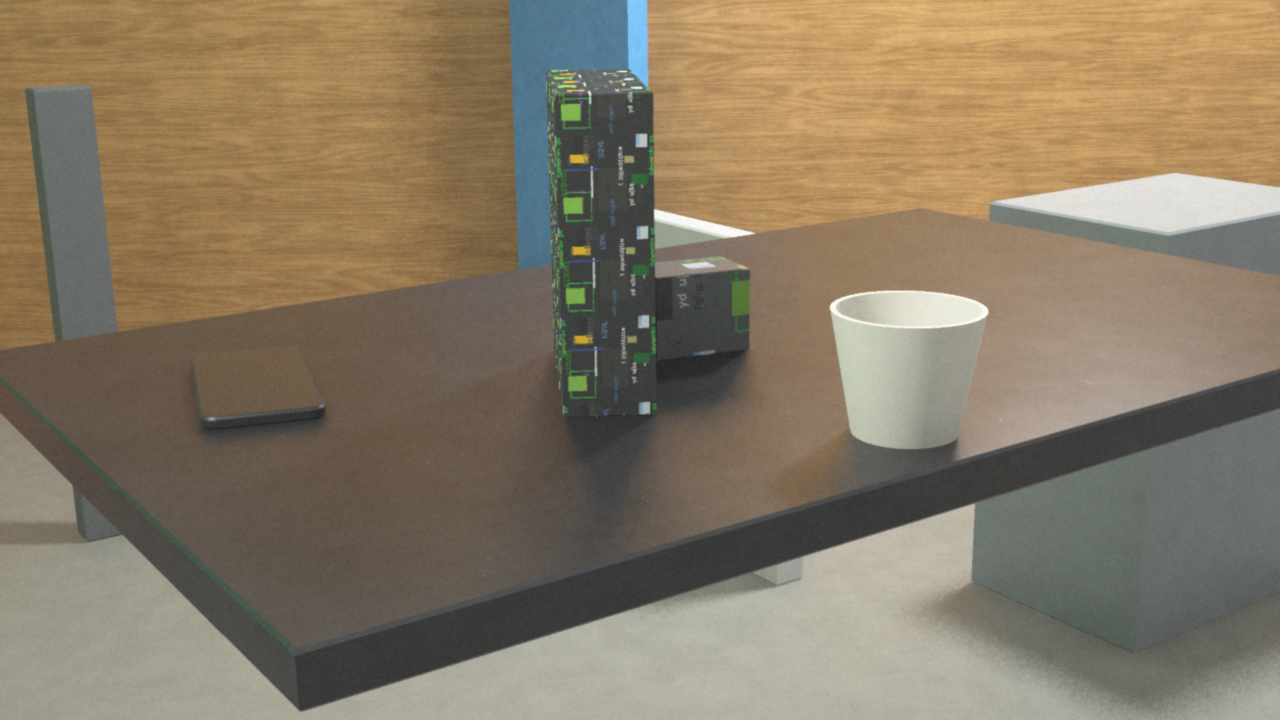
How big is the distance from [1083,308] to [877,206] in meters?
2.774

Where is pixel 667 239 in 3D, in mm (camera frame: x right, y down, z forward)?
(49, -216, 2758)

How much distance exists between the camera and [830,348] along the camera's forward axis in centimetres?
111.0

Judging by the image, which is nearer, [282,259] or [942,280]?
[942,280]

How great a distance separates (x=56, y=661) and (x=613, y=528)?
1915 millimetres

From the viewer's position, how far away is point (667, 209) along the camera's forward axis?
12.952 feet

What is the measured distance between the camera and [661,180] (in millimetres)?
3927

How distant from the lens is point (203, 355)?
108.3cm

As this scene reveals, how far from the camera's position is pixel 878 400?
2.914 feet

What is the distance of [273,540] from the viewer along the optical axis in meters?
0.773

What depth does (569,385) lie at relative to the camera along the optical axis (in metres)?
0.954

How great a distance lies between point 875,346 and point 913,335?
2.3cm

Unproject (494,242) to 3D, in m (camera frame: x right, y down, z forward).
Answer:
(-0.376, -0.303, 3.964)

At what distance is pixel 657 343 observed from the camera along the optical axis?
108.0 cm

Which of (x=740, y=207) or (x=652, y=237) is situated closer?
(x=652, y=237)

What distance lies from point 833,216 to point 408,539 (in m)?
3.279

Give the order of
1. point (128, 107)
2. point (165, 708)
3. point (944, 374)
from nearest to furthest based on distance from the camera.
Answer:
1. point (944, 374)
2. point (165, 708)
3. point (128, 107)
